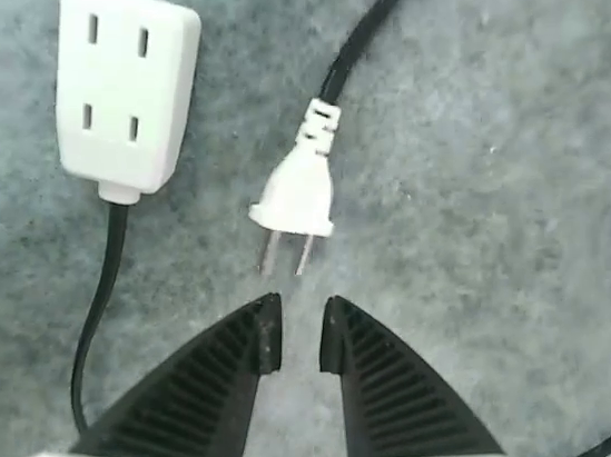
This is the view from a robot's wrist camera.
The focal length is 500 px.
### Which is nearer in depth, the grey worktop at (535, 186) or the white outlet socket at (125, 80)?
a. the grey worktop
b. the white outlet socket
b

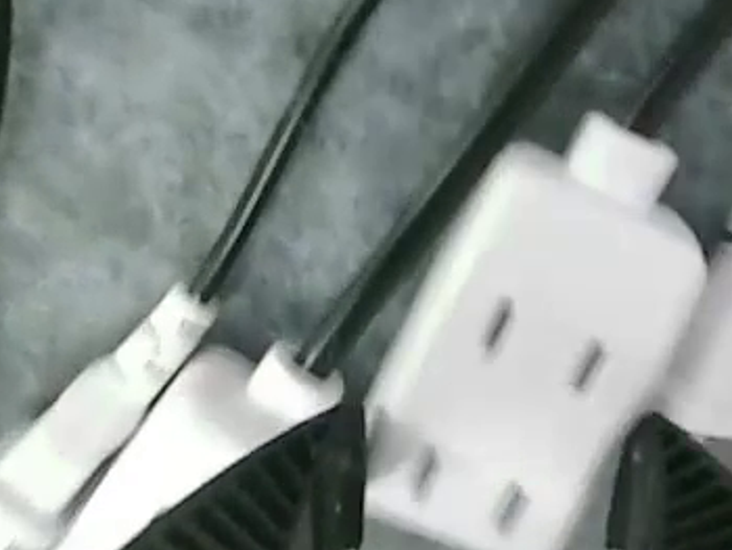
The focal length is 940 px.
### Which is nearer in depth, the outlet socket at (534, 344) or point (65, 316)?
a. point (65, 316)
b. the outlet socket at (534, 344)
b

